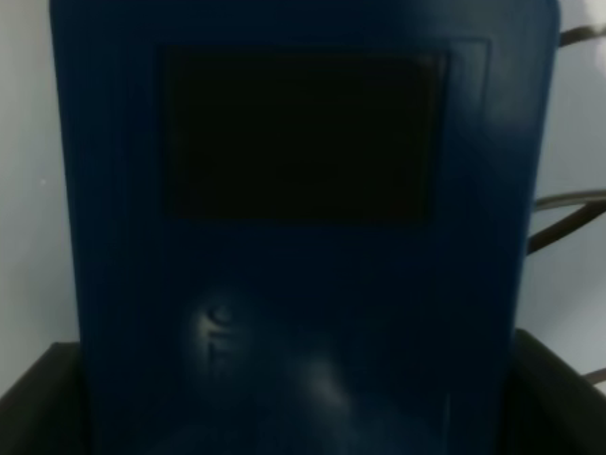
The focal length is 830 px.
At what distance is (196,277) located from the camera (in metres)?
0.098

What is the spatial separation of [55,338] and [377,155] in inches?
2.66

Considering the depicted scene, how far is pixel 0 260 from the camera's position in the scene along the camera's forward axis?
0.127 metres

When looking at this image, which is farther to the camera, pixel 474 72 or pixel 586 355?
pixel 586 355

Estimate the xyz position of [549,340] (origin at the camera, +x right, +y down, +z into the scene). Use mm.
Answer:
(38, 18, 132)

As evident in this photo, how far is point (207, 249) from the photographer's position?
0.316ft

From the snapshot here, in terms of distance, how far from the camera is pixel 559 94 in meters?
0.115

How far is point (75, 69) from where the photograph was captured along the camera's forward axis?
0.090 metres

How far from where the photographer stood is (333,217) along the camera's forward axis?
0.094 m

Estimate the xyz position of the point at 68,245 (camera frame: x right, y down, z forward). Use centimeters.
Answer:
(-3.6, 0.3, 12.5)

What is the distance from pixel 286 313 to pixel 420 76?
0.103ft

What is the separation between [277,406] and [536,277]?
0.157 feet

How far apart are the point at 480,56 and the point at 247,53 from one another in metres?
0.025

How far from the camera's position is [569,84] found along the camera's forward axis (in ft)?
0.374

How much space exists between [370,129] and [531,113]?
0.018 m

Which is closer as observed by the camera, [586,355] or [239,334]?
[239,334]

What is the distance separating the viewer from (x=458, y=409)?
0.336 ft

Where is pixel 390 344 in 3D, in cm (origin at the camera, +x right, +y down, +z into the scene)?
(1.0, 1.4, 9.9)

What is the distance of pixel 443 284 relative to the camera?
97 millimetres

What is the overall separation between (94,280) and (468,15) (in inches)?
2.08
